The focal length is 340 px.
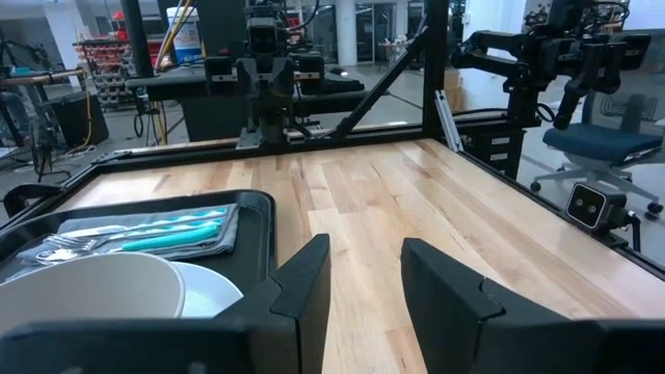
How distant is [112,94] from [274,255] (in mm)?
4632

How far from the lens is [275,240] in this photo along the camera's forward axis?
405 mm

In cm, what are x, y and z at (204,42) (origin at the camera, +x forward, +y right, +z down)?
(130.1, -51.2, -57.6)

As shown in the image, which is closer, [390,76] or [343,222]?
[343,222]

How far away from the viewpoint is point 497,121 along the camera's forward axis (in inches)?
32.35

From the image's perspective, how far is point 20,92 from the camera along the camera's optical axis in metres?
3.311

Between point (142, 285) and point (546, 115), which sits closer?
point (142, 285)

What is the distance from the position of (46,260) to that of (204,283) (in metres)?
0.225

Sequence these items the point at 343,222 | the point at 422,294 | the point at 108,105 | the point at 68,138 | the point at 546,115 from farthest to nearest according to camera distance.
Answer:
1. the point at 108,105
2. the point at 68,138
3. the point at 546,115
4. the point at 343,222
5. the point at 422,294

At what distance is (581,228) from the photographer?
1.325 feet

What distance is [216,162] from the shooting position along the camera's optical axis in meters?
0.690

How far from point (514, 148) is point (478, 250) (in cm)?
57.3

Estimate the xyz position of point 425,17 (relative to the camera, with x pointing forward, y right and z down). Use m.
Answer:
(0.694, 0.187, -0.359)

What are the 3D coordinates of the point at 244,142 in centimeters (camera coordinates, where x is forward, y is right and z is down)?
(73.0, -19.7, -10.2)

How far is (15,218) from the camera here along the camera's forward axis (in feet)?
1.592

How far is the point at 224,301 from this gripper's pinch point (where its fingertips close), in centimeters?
23.5

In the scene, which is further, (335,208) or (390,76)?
(390,76)

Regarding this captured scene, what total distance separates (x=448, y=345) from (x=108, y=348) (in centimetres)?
6.3

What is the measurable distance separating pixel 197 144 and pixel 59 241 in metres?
0.370

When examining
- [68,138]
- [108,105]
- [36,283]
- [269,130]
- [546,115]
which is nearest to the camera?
[36,283]

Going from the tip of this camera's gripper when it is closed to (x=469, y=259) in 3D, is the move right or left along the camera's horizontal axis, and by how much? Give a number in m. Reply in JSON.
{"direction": "right", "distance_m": 0.137}

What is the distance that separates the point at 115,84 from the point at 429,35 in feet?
14.395

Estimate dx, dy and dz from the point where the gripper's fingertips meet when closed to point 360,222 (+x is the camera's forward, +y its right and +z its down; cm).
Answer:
(34.3, 2.3, 2.5)

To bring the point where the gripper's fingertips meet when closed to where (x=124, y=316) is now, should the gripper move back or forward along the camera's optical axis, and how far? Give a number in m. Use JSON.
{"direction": "forward", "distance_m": 0.169}

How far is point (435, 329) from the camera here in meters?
0.078

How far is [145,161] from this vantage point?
685 mm

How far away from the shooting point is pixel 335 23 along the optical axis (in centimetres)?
413.4
